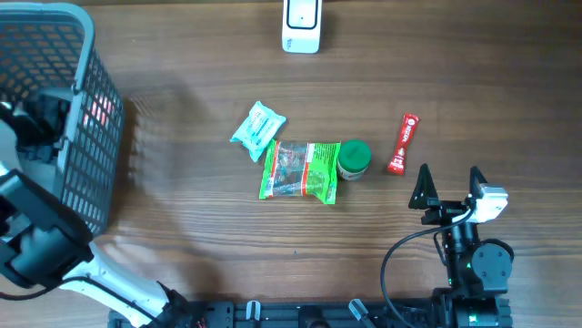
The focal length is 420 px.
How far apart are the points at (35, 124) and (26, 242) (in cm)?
32.6
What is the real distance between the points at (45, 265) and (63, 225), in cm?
5.4
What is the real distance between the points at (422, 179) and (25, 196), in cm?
59.1
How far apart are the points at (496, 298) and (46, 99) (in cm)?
86.1
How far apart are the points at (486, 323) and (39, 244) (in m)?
0.62
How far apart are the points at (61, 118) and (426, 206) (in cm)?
67.7
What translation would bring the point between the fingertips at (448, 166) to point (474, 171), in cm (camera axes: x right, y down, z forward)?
4.8, 1.0, 0.5
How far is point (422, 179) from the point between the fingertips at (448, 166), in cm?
5.7
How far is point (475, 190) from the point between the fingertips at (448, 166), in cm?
6.7
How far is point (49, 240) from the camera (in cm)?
49.2
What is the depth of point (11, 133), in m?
0.61
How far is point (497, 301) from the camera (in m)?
0.64
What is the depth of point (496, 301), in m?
0.65
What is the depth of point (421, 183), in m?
0.73
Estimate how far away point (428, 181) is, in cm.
69.7
